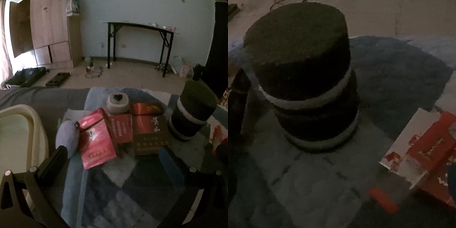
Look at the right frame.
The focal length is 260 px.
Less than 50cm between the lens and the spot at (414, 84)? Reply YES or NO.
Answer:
YES.
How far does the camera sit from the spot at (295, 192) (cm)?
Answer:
20.7cm.
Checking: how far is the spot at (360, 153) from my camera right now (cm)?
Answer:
22.1cm.
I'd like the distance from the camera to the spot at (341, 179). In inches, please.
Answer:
8.2in.
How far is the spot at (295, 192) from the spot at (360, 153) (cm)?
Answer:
6.3cm.
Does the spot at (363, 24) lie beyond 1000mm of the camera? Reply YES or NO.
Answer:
YES.
